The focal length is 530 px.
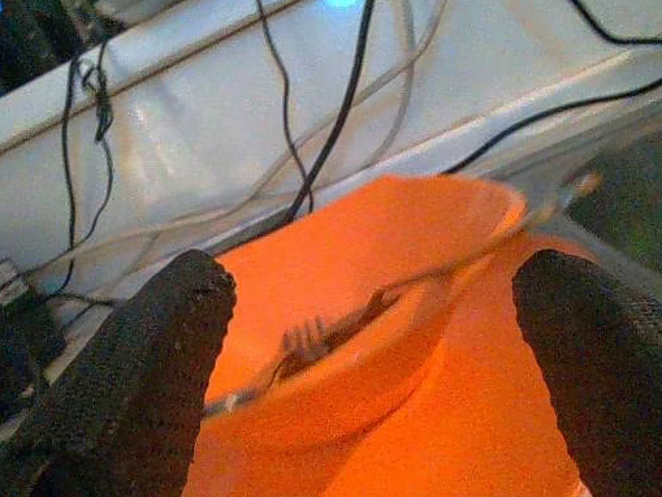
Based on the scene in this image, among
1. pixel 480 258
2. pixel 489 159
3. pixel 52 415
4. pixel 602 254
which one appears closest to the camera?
pixel 52 415

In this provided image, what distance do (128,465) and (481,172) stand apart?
0.426 metres

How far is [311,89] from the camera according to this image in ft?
1.561

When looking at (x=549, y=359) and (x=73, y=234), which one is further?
(x=73, y=234)

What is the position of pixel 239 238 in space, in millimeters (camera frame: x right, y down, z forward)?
(-83, -9, 483)

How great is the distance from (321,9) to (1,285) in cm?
37.9

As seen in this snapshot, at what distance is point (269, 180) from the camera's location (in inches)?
19.45

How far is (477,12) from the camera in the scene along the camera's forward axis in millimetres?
457

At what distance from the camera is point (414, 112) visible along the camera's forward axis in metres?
0.487

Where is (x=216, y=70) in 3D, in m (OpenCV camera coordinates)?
(-0.104, -0.161, 0.475)

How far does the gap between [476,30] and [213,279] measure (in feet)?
1.448

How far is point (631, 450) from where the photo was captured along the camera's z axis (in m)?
0.071

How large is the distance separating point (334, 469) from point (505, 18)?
0.417 m

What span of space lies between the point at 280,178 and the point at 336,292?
0.229 metres

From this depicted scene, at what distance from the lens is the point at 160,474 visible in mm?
71

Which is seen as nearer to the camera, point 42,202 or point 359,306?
point 359,306

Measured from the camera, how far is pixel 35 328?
1.585 feet

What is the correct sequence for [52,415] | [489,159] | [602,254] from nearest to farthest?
[52,415]
[602,254]
[489,159]

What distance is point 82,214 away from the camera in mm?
519

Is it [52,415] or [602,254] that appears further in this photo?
[602,254]

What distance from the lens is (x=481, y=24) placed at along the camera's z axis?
0.460m

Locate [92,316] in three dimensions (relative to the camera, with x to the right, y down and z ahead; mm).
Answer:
(-237, 68, 524)

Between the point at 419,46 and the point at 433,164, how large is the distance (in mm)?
105
